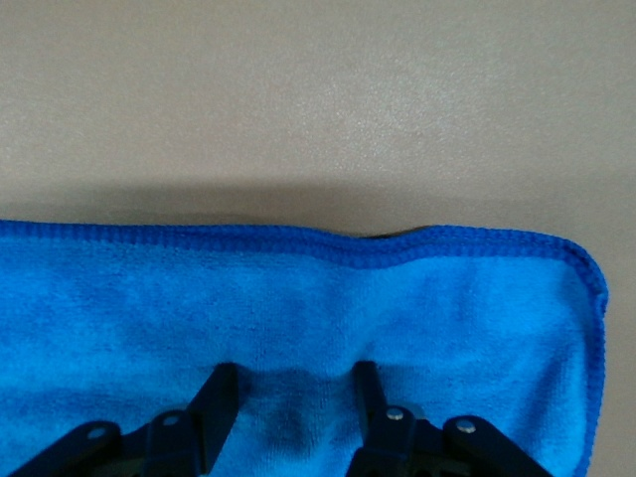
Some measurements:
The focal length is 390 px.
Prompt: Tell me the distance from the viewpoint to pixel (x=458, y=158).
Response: 14.6 centimeters

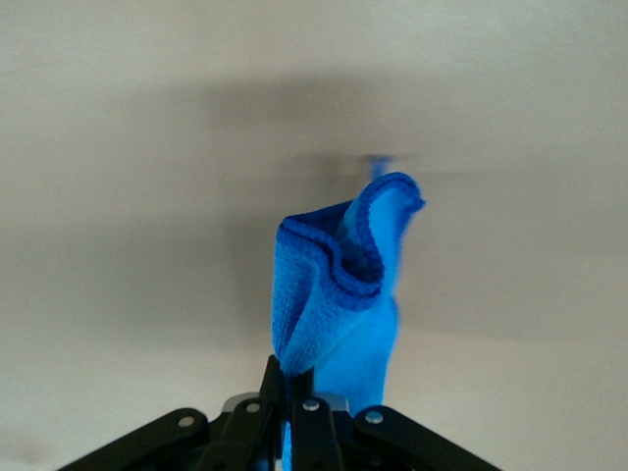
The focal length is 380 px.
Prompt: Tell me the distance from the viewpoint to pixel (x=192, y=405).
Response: 42.5 centimeters

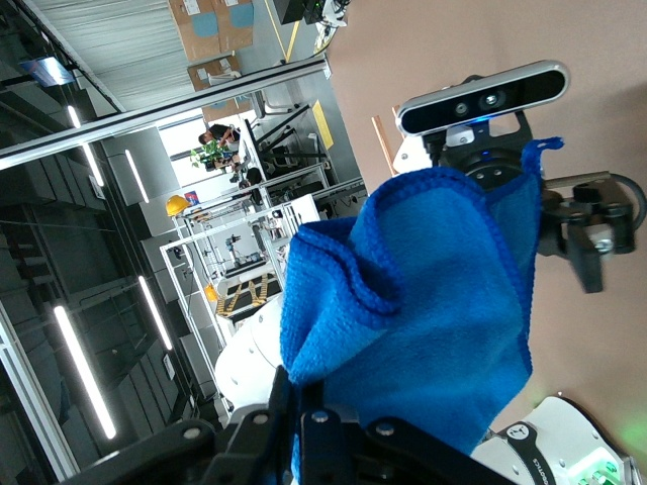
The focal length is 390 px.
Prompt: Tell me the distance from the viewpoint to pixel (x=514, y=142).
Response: 30.8 centimeters

